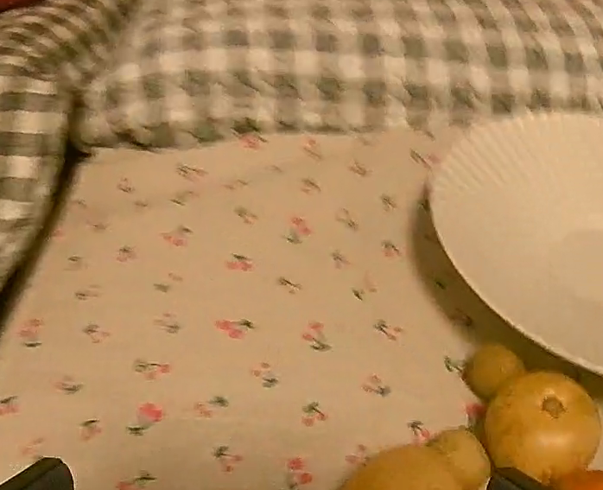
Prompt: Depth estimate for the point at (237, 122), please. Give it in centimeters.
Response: I'd estimate 43.9 cm.

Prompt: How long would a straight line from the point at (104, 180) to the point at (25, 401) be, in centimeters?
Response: I get 17.5 cm.

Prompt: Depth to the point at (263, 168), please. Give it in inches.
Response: Roughly 16.5 in.

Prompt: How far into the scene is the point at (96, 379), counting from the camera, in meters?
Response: Its depth is about 0.305 m.

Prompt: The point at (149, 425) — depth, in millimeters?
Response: It's 286 mm away.

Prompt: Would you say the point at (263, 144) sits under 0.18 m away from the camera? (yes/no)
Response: No

